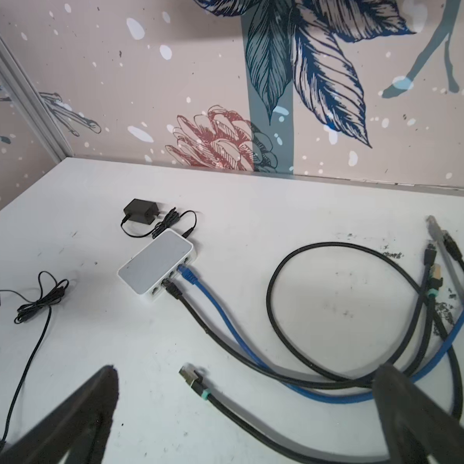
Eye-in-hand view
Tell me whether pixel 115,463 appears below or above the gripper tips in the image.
below
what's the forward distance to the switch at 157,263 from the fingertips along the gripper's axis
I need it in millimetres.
265 mm
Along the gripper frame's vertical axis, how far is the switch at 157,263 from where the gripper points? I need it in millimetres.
down by 132 mm
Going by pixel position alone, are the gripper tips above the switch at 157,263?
no
